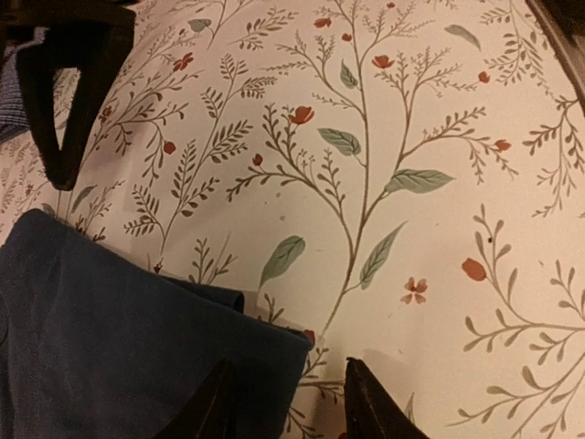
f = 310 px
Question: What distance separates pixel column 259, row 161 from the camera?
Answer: 150 millimetres

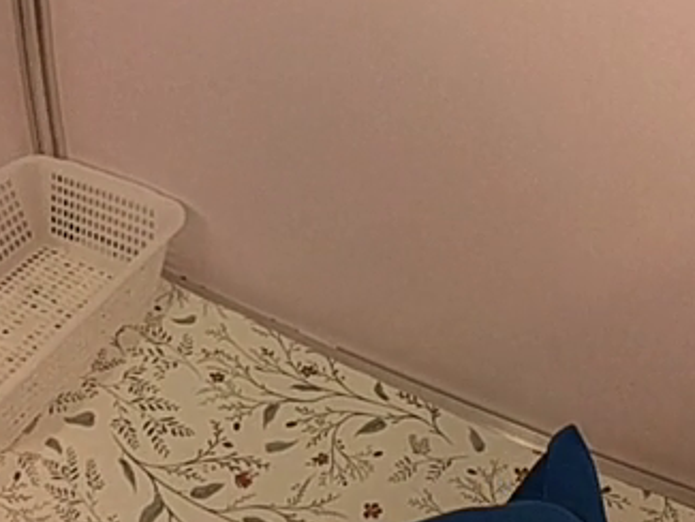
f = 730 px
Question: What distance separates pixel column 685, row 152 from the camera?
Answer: 477 millimetres

